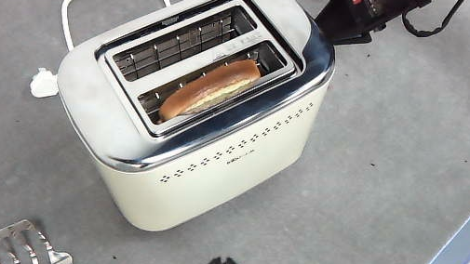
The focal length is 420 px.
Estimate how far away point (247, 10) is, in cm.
42.7
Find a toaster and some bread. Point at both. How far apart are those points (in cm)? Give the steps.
Toaster: at (168, 171), depth ≈ 37.0 cm
Bread: at (226, 81), depth ≈ 37.8 cm
Gap across the image ≈ 9.6 cm
Depth gap = 37.8 - 37.0 = 0.8 cm
Distance = √(gap across the image² + depth gap²) = √(9.6² + 0.8²) = 9.6 cm
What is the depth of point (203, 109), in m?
0.37
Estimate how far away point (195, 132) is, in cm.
36.2
